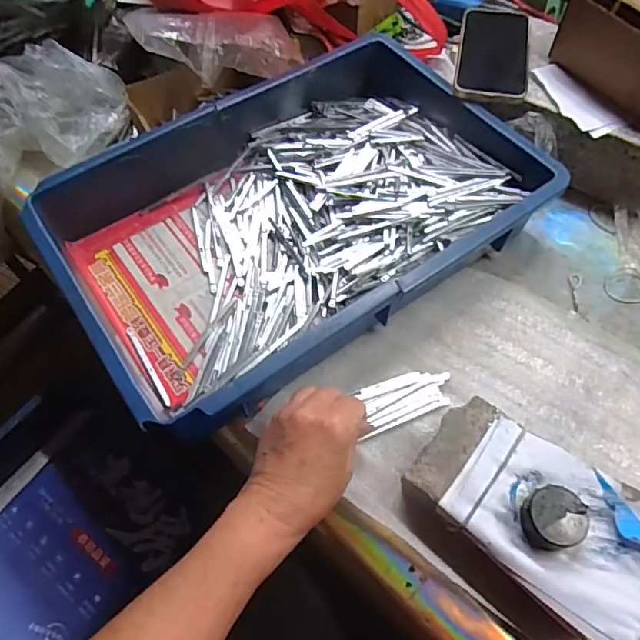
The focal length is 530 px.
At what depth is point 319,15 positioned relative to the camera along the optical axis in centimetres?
61.9

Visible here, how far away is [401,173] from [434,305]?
0.464 feet

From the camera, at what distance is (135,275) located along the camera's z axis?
510 millimetres

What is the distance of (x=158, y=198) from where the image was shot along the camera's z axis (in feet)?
1.805

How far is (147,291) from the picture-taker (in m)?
0.501

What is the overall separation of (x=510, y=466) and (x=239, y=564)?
0.201 meters

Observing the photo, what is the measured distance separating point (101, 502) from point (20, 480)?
112mm

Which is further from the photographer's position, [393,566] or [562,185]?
[562,185]

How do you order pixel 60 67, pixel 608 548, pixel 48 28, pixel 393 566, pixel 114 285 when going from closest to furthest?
pixel 608 548 < pixel 393 566 < pixel 114 285 < pixel 60 67 < pixel 48 28

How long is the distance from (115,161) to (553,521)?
0.478 meters

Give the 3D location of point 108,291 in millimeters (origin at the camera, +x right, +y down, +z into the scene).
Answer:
(-201, -27, 500)

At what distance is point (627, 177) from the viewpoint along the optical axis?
0.517 metres

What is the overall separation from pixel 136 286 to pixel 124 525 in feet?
1.101

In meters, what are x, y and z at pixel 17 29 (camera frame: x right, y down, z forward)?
(-0.362, -0.347, 0.628)

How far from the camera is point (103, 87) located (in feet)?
1.981

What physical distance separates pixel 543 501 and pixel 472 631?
0.108 metres

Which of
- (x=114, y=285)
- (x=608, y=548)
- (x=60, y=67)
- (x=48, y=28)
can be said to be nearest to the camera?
(x=608, y=548)

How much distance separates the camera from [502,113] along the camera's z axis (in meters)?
0.541

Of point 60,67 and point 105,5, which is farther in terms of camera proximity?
point 105,5

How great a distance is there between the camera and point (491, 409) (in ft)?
1.330

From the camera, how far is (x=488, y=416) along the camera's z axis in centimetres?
40.1

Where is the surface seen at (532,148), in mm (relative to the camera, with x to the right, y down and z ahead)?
(204, -164, 504)

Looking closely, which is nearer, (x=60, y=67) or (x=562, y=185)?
(x=562, y=185)
